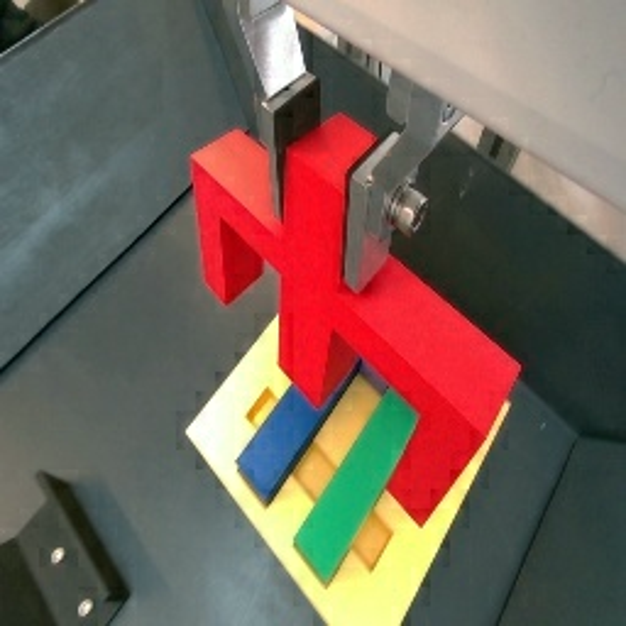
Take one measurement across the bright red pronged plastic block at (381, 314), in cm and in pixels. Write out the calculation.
Real size ≈ 15.3 cm
Edges: (226, 137), (486, 435)
Size in the image = √((486 − 226)² + (435 − 137)²) = 395 px
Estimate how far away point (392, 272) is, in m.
0.153
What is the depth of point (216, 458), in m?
0.366
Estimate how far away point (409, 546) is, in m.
0.335
